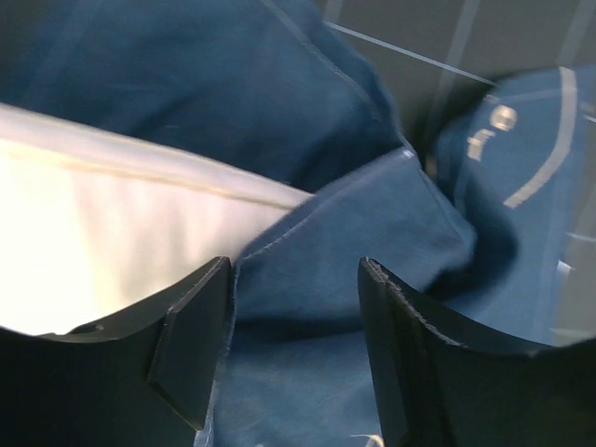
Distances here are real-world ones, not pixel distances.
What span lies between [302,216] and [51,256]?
0.112 m

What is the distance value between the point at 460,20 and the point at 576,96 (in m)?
0.139

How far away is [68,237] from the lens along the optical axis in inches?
6.02

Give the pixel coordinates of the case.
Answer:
[354, 242]

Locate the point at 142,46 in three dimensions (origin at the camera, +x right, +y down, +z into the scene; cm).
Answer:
(-10.0, -11.3, 23.0)

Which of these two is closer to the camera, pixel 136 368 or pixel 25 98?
pixel 136 368

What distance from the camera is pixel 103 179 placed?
0.149 m

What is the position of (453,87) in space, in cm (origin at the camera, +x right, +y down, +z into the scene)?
(12.4, -11.0, 29.2)

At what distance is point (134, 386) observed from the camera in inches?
2.50

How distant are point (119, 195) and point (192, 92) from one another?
0.395 ft

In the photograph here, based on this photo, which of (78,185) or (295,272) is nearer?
(78,185)

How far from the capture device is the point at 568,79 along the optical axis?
31.6 cm

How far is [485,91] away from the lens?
0.982 feet

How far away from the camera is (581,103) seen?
12.86 inches

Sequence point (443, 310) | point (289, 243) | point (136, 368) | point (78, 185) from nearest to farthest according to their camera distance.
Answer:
point (136, 368), point (443, 310), point (78, 185), point (289, 243)

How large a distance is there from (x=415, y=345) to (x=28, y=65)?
0.266 m

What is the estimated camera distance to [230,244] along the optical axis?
174 millimetres

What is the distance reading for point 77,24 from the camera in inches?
8.64
